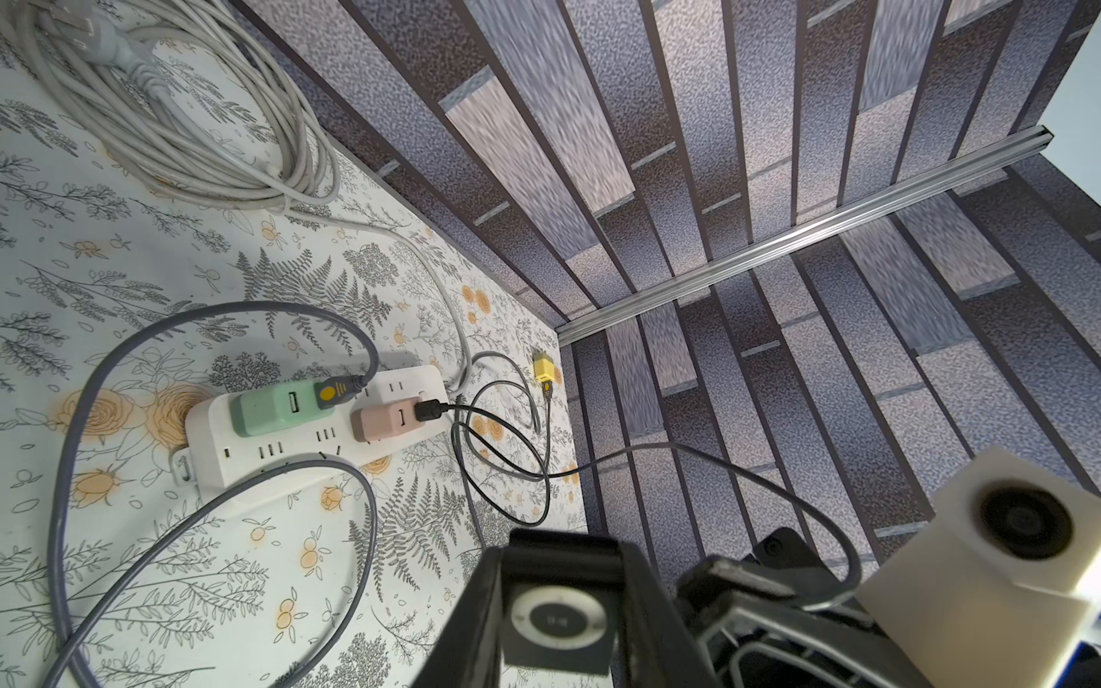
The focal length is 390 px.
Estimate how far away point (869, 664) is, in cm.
10.2
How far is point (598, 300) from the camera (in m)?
0.919
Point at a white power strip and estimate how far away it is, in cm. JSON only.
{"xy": [223, 457], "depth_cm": 24.3}
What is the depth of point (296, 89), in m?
0.422
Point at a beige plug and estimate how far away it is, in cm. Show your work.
Location: (384, 421)
Edge pixels: (352, 428), (414, 414)
Size in pixels = sqrt((414 - 352)**2 + (428 - 414)**2) = 64 px
Real size ~ 5.4 cm
Distance from the camera = focal length * real size / size in pixels = 390 * 5.4 / 64 = 32.9 cm
